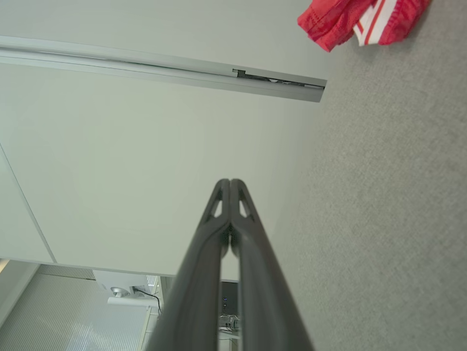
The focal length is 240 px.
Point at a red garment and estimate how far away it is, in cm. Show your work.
Pixel: (382, 20)
Edges: (299, 25), (413, 25)
Apparent span = 413 - 299 = 114 px
True span ≈ 9.7 cm
Distance from the camera = focal length · true span / apparent span = 240 · 9.7 / 114 = 20.4 cm
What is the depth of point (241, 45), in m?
0.608
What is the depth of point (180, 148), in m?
0.786
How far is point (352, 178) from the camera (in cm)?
25.6
